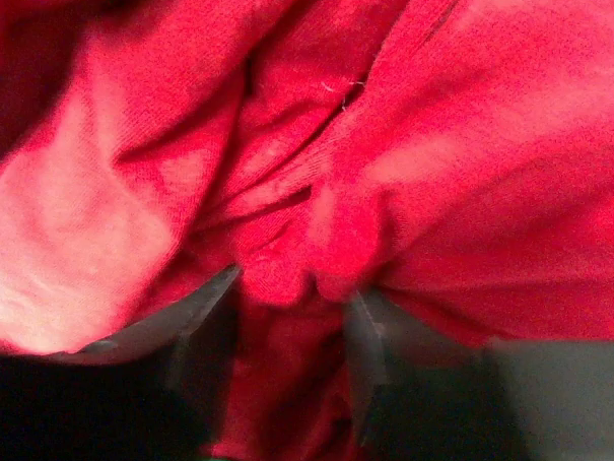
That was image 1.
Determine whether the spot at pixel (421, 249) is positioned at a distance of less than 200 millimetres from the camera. yes
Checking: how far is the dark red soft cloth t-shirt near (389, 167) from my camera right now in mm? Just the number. 97
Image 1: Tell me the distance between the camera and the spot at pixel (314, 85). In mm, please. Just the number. 102
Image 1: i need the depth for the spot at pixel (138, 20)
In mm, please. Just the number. 93
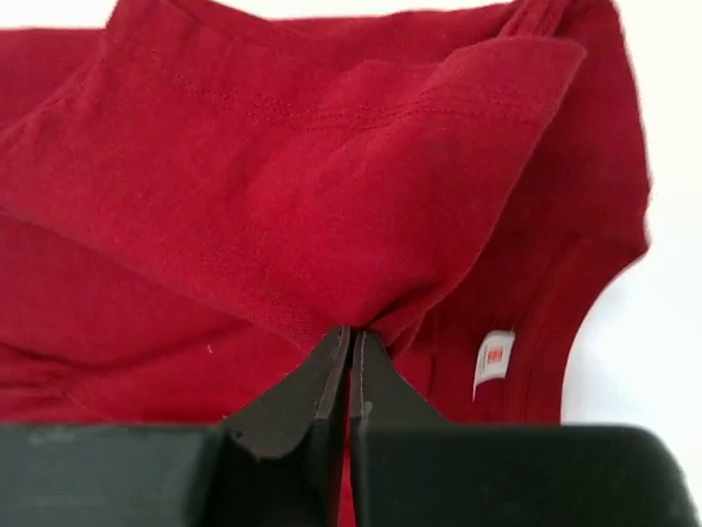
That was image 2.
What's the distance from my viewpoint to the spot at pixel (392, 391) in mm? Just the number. 95
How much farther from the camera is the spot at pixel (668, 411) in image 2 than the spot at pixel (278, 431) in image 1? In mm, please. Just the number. 77
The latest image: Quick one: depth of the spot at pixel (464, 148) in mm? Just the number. 139
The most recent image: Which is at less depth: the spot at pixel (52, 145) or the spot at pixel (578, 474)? spot at pixel (578, 474)
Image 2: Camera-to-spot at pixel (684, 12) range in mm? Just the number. 165
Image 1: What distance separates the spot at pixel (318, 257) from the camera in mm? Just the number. 108
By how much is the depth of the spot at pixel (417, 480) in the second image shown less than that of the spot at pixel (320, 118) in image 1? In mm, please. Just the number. 75
